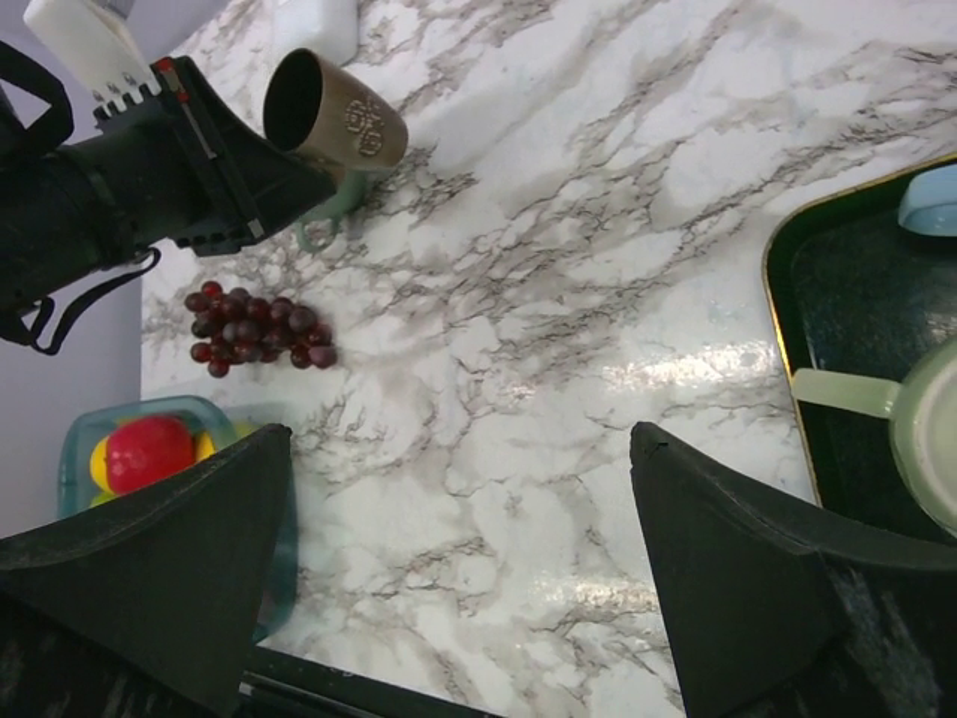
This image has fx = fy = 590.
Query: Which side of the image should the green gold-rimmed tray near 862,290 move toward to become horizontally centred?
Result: left
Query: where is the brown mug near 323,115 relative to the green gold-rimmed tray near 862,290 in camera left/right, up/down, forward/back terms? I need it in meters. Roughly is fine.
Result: 0.28m left, 0.12m up, 0.08m forward
